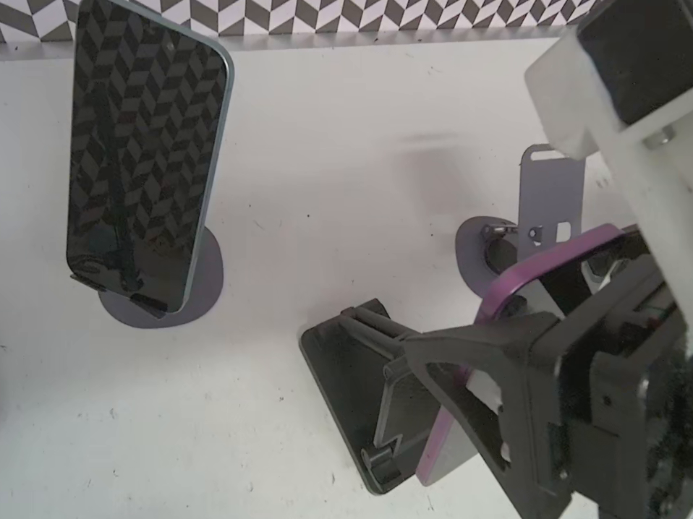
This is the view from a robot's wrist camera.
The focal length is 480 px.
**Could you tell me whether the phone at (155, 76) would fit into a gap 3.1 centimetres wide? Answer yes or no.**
No

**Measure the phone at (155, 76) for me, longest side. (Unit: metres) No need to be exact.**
That's around 0.15 metres.

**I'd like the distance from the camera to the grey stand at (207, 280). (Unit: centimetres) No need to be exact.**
Somewhere near 35 centimetres.

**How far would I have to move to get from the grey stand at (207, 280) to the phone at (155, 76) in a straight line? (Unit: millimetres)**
It's about 157 millimetres.

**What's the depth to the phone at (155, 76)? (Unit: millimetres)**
Maybe 222 millimetres.

